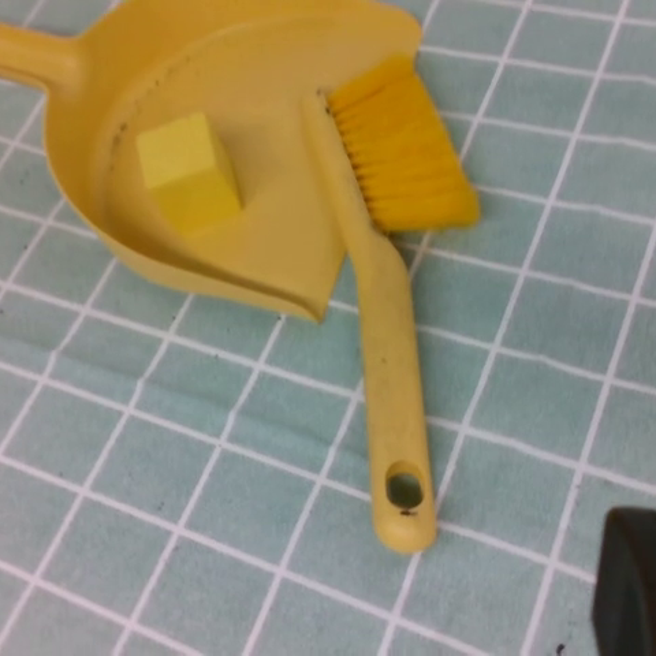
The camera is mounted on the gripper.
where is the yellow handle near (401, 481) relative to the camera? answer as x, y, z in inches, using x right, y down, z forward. (1.0, 2.1, 12.7)
